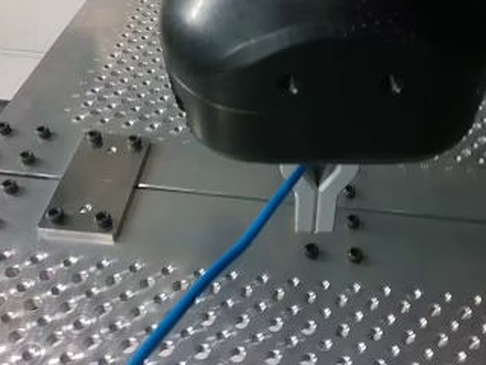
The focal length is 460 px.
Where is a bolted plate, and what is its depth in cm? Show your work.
Location: (93, 189)
Endpoints: (62, 176), (131, 202)
Size in the image = √((131 - 62)² + (202 - 176)²) = 74 px
True size ≈ 5.4 cm
Distance from the camera = focal length × true size / size in the image = 460 × 5.4 / 74 = 33.6 cm
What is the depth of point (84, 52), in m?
0.452
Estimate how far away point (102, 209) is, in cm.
31.4
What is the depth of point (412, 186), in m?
0.371
